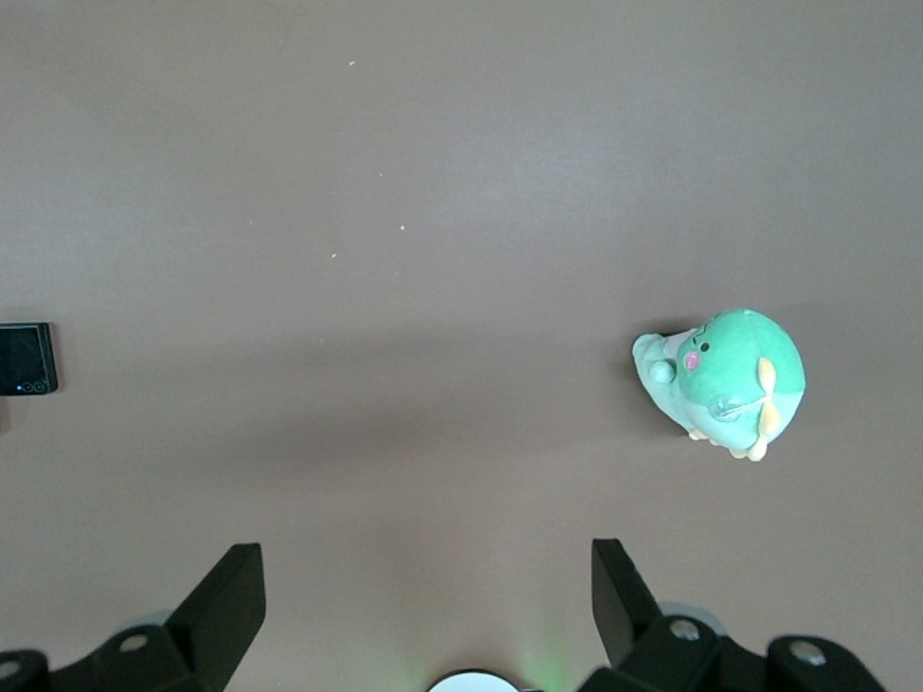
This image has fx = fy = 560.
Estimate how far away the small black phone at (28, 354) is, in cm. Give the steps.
Physical size ≈ 8.3 cm
Edge pixels: (28, 323), (28, 394)
Size in the image = 394 − 323 = 71 px
Depth = focal length × physical size ÷ size in the image = 560 × 8.3 ÷ 71 = 65.5 cm
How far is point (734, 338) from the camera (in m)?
0.468
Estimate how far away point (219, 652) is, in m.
0.124
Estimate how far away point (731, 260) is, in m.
0.613
